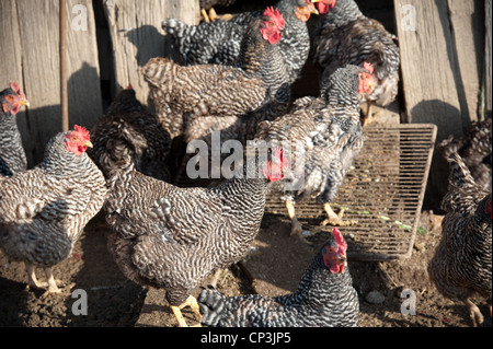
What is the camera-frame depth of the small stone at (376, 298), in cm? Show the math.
Edge pixels: (365, 296), (385, 299)
True size parallel to the image plane ~ 17.4 cm
Size in pixels = sqrt((385 - 365)**2 + (299 - 296)**2) = 20 px
Focal length ~ 570 px
Distance from the camera = focal length * true size / size in pixels = 570 * 17.4 / 20 = 495.9 cm
